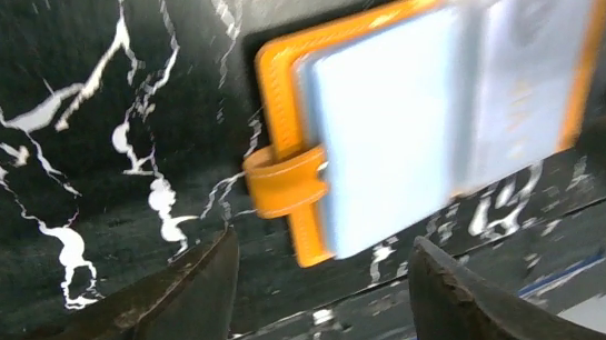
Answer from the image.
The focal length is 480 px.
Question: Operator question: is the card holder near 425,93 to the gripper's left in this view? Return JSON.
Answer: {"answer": false}

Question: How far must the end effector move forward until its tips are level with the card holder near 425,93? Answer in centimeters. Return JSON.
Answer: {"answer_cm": 6.0}

